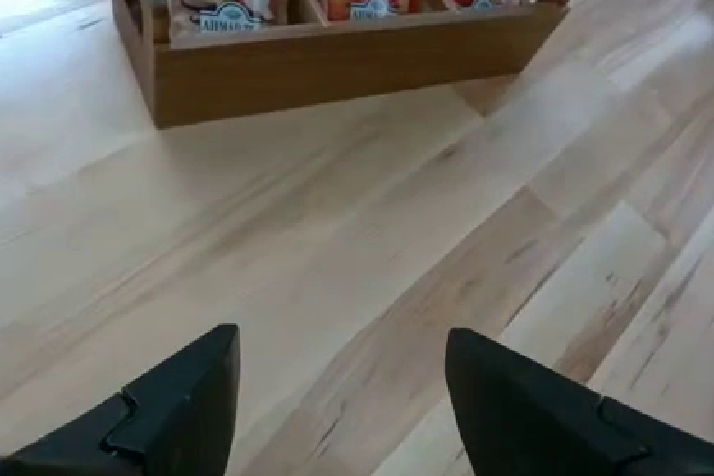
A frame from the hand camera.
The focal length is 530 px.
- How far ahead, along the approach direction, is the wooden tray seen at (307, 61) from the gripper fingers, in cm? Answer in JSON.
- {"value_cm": 18}
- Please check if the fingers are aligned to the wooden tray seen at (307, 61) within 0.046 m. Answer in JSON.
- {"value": false}
